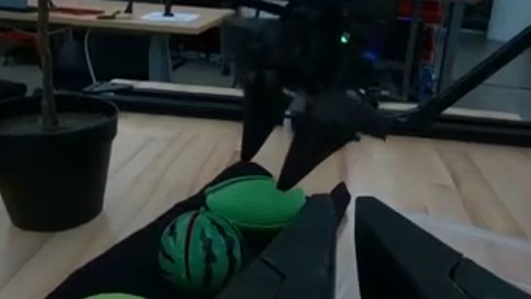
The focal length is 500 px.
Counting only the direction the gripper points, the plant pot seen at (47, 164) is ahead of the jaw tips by 30cm.
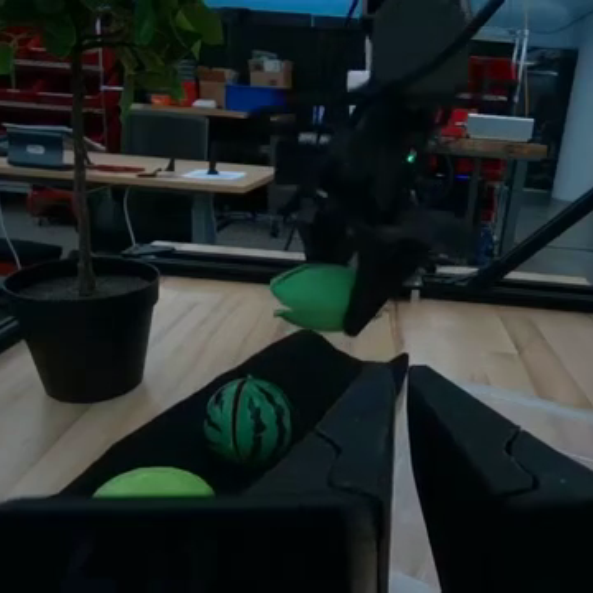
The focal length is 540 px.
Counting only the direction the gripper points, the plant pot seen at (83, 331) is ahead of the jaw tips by 30cm.
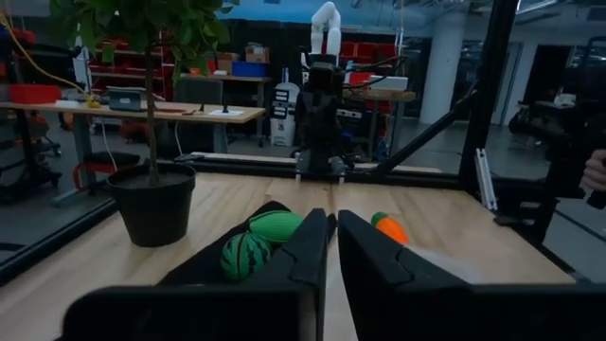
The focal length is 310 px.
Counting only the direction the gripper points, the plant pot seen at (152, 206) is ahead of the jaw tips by 29cm.
